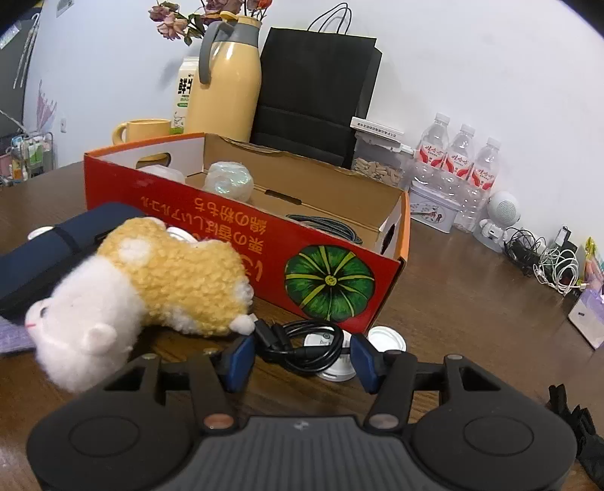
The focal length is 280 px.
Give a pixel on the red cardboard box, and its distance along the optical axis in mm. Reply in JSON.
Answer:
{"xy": [241, 230], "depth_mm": 184}

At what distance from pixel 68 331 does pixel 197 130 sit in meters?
0.47

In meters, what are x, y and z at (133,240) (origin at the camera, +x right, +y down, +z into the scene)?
(-0.094, -0.018, 0.135)

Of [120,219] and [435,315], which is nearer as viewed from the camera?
[120,219]

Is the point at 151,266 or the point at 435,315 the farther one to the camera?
the point at 435,315

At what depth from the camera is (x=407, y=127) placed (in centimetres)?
54.2

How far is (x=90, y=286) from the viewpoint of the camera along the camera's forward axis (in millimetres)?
110

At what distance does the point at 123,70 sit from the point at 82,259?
1134mm

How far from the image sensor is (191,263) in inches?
5.47

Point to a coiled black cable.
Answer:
[302, 346]

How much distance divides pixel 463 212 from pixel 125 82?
4.011ft

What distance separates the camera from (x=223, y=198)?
0.18 metres

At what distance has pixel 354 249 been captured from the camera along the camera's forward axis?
16.2 cm

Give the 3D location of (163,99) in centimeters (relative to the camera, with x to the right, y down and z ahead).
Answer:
(-46.8, -58.0, 72.3)

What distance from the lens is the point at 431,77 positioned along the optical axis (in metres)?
0.46

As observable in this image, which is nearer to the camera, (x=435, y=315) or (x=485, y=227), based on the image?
(x=435, y=315)

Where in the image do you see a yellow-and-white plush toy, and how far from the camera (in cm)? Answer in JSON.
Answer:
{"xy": [150, 279], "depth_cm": 12.6}

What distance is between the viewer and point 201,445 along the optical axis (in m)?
0.05

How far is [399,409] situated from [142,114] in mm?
1118

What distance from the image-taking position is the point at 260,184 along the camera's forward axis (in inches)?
16.12
